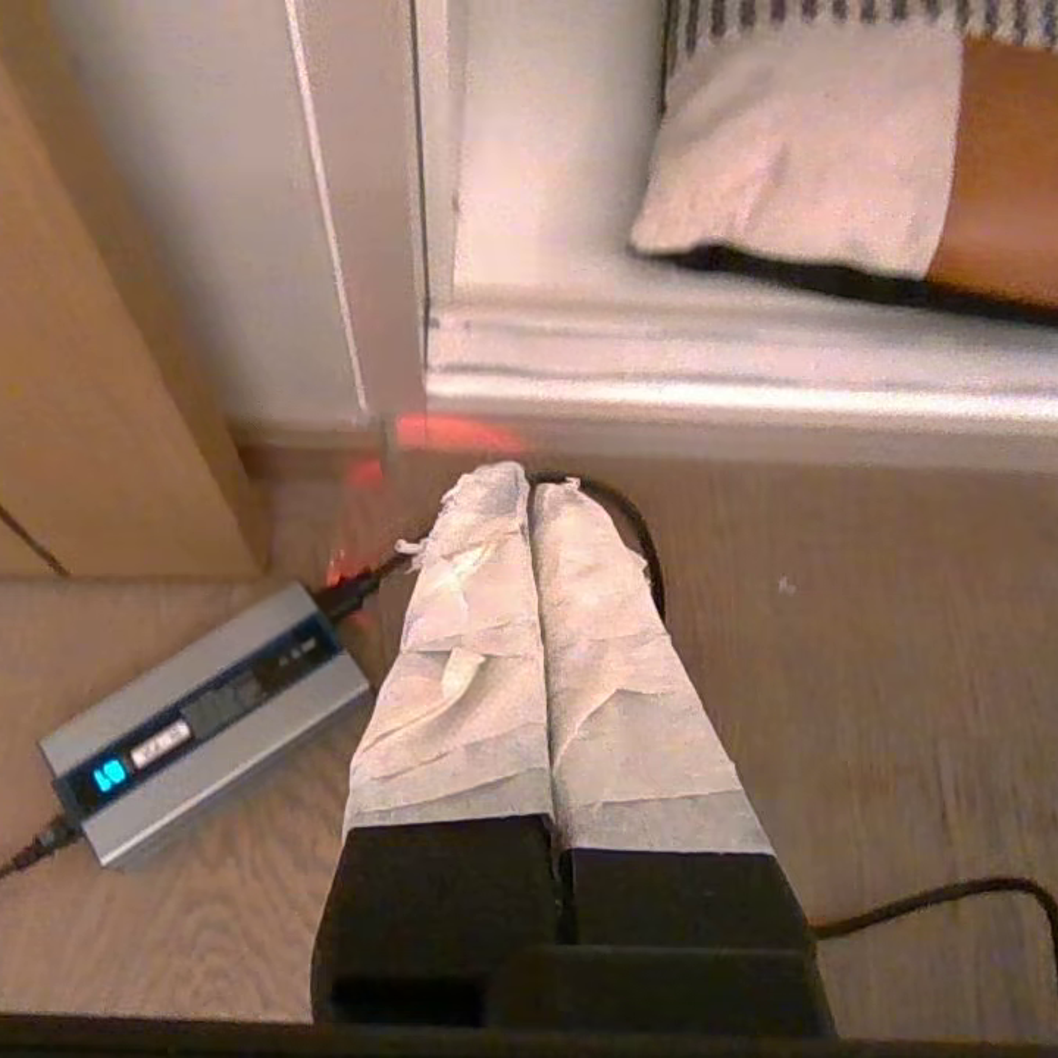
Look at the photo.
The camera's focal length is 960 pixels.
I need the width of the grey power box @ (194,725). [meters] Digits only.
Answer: 0.100
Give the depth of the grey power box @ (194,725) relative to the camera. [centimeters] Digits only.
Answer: 65.0
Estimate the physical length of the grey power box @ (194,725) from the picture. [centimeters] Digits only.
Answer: 21.0
